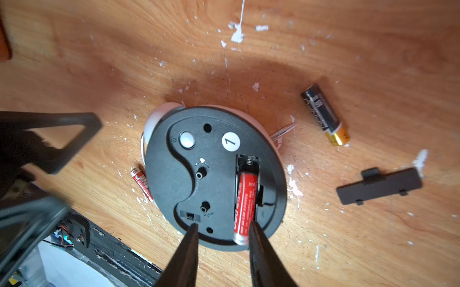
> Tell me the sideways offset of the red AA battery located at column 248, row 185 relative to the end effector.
1.6 cm right.
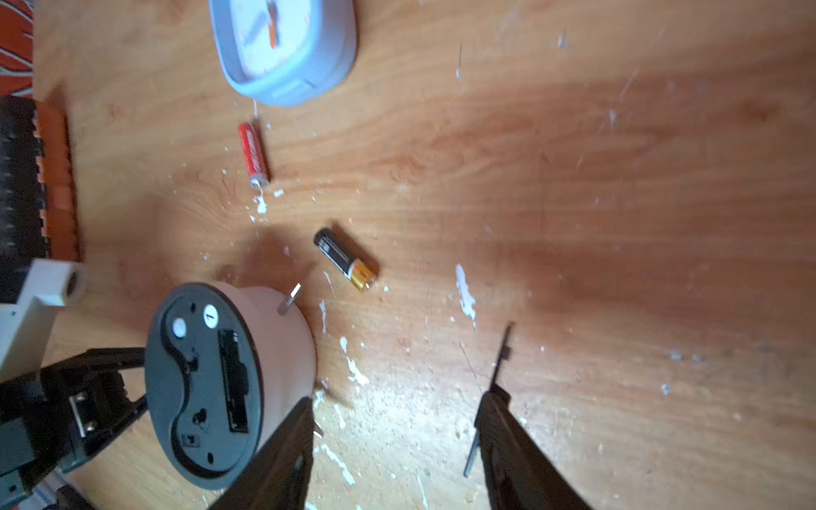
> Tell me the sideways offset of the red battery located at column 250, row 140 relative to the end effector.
11.8 cm left.
